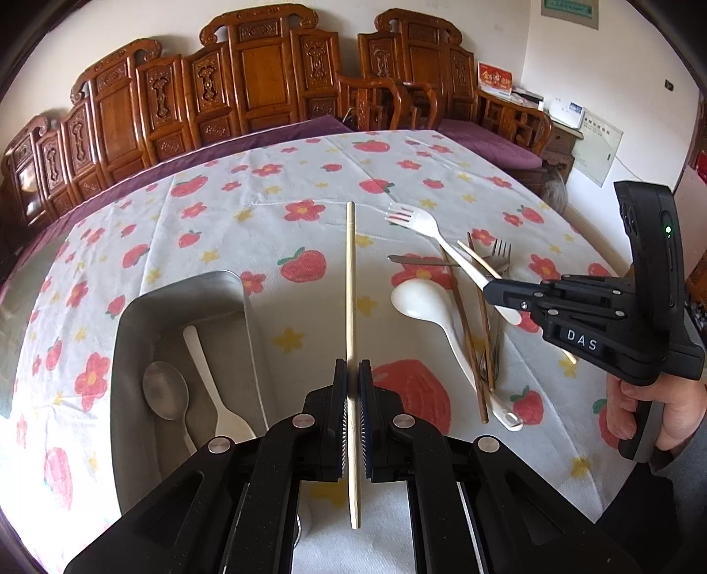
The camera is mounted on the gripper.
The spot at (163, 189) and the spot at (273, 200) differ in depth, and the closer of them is the spot at (273, 200).
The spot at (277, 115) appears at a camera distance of 95.8 cm.
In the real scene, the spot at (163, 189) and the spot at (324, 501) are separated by 59.0 cm, point to point.
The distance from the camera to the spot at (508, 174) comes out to 86.4 cm.
